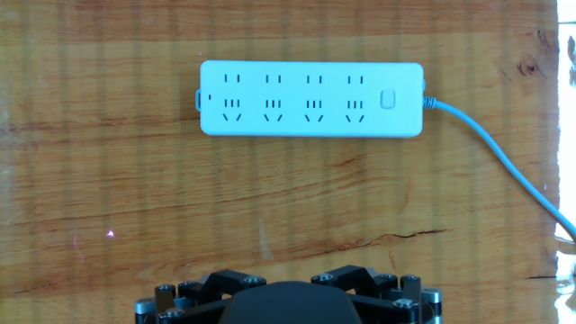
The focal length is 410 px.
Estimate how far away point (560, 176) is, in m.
0.445
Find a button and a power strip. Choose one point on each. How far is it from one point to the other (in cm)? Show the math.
Button: pixel (387, 94), depth ≈ 41.0 cm
Power strip: pixel (261, 98), depth ≈ 40.8 cm
Gap across the image ≈ 12.7 cm
Depth gap = 41.0 - 40.8 = 0.2 cm
Distance = √(gap across the image² + depth gap²) = √(12.7² + 0.2²) = 12.7 cm
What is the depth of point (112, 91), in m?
0.432
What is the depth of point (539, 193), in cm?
44.1
